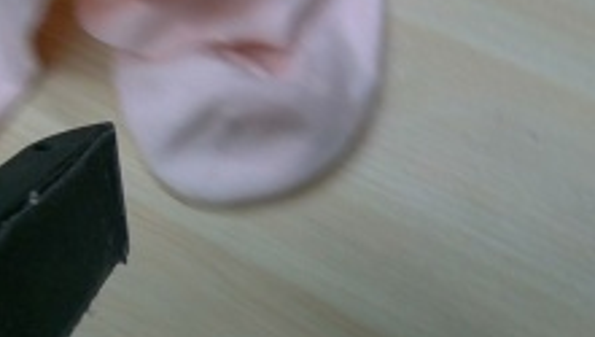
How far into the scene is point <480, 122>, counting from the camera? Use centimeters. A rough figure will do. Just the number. 15
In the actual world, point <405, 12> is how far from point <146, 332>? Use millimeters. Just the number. 109
